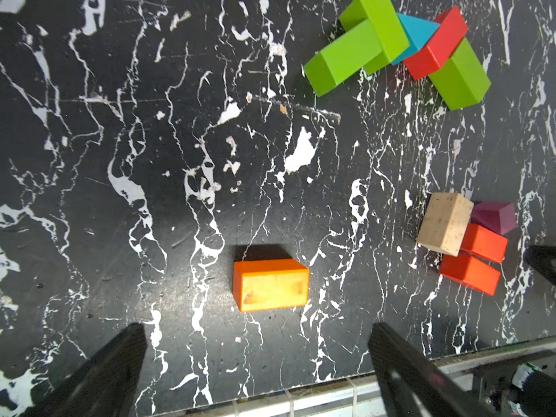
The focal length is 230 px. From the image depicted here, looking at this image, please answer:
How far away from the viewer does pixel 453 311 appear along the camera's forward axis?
1.052 feet

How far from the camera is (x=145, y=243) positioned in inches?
6.83

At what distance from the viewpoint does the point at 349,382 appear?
10.40 inches

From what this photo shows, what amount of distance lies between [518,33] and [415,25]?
0.741 ft

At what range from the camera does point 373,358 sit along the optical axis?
104mm

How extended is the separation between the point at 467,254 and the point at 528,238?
17.6 centimetres

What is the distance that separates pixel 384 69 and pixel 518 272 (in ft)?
1.127

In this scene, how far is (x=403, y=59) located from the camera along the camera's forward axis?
0.241 metres

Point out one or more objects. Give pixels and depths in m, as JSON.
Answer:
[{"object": "orange block", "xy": [271, 285], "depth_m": 0.184}]

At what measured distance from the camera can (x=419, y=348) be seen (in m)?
0.302

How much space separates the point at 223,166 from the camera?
193mm

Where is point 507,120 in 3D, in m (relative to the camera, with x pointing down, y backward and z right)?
(-0.109, -0.335, 0.301)

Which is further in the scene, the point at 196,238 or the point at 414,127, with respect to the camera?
the point at 414,127

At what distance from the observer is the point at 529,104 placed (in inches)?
13.87

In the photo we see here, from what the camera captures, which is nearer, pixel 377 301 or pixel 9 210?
pixel 9 210

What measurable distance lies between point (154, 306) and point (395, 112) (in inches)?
11.51

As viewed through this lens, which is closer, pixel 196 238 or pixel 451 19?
pixel 196 238

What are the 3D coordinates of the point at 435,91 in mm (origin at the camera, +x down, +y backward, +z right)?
(-126, -282, 178)
